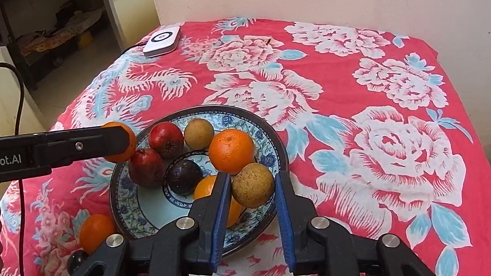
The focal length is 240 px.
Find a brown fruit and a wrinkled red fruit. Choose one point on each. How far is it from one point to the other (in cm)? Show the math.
Brown fruit: at (252, 184), depth ≈ 11.4 cm
Wrinkled red fruit: at (165, 139), depth ≈ 18.0 cm
Offset in the image plane ≈ 7.2 cm
Depth offset = 18.0 - 11.4 = 6.6 cm
Total distance = √(offset in the image plane² + depth offset²) = √(7.2² + 6.6²) = 9.8 cm
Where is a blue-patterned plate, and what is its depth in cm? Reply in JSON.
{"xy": [140, 210], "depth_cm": 16.0}
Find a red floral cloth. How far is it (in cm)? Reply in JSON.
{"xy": [373, 124], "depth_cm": 20.7}
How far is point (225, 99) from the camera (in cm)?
25.8
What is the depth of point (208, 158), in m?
0.194
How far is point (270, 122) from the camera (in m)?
0.224
